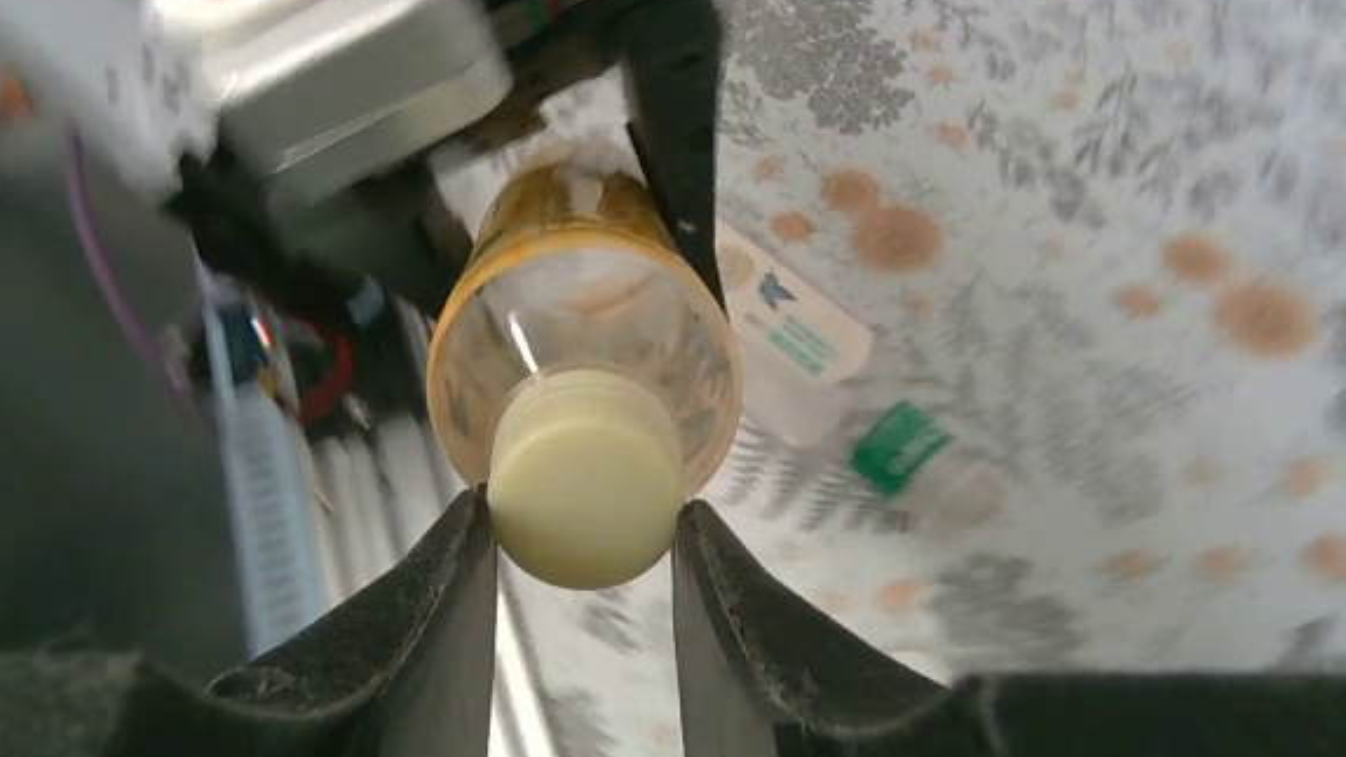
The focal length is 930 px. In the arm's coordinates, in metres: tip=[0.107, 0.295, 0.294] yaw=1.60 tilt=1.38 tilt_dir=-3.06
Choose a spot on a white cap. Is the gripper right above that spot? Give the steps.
White cap: pixel (585, 505)
Where the gripper would land: (589, 513)
Offset right in the image ≈ 0.003 m
Offset up in the image ≈ -0.004 m
Image right, in the arm's axes = (cos(yaw), sin(yaw)) = (cos(1.60), sin(1.60)) = (-0.029, 1.000)
Image up, in the arm's axes = (-sin(yaw), cos(yaw)) = (-1.000, -0.029)
Move = offset right × image right + offset up × image up = 0.003 × (-0.029, 1.000) + (-0.004) × (-1.000, -0.029) = (0.004, 0.003) m
Goal = tip + move = (0.107, 0.295) + (0.004, 0.003) = (0.111, 0.298) m
Distance to move = √(0.004² + 0.003²) = 0.005 m
Lined up (within 0.02 m)? 0.005 < 0.02, so yes
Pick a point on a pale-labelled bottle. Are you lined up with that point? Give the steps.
Pale-labelled bottle: pixel (796, 329)
Where the gripper would land: (589, 513)
Offset right in the image ≈ 0.039 m
Offset up in the image ≈ 0.171 m
Image right, in the arm's axes = (cos(yaw), sin(yaw)) = (cos(1.60), sin(1.60)) = (-0.029, 1.000)
Image up, in the arm's axes = (-sin(yaw), cos(yaw)) = (-1.000, -0.029)
Move = offset right × image right + offset up × image up = 0.039 × (-0.029, 1.000) + 0.171 × (-1.000, -0.029) = (-0.172, 0.034) m
Goal = tip + move = (0.107, 0.295) + (-0.172, 0.034) = (-0.065, 0.329) m
Distance to move = √((-0.172)² + 0.034²) = 0.175 m
Lined up (within 0.02 m)? 0.175 ≥ 0.02, so no
